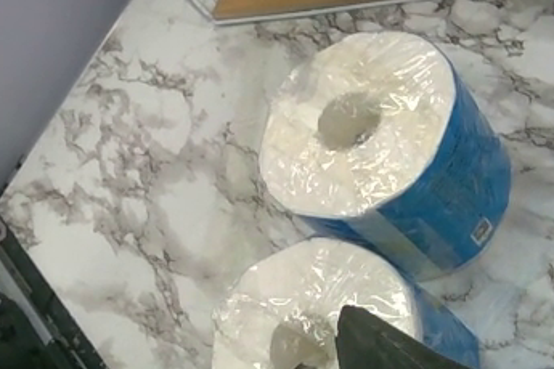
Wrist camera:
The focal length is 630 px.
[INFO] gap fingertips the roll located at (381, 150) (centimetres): 19.6
